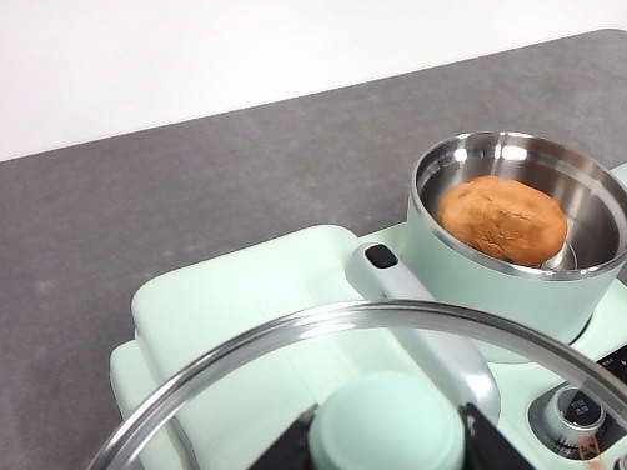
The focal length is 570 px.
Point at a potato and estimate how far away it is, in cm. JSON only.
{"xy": [502, 218], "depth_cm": 39.4}
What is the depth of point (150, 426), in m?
0.15
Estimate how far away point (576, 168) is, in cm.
43.9
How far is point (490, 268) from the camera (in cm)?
35.0
